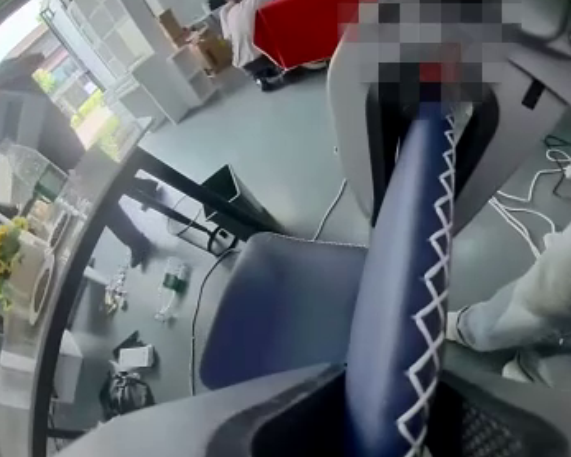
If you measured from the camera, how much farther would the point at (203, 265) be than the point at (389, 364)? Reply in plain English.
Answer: Taking the point at (389, 364) as the reference, the point at (203, 265) is farther away by 1381 mm.
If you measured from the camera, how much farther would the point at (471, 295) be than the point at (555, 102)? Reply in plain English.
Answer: Taking the point at (555, 102) as the reference, the point at (471, 295) is farther away by 638 mm.
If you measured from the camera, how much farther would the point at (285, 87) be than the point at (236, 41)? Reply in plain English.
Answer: Taking the point at (236, 41) as the reference, the point at (285, 87) is farther away by 284 mm.
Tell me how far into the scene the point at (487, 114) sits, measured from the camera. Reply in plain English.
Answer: Measured from the camera, the point at (487, 114) is 74 mm away.
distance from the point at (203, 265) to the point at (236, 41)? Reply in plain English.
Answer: The vector from the point at (203, 265) to the point at (236, 41) has a length of 1709 mm.
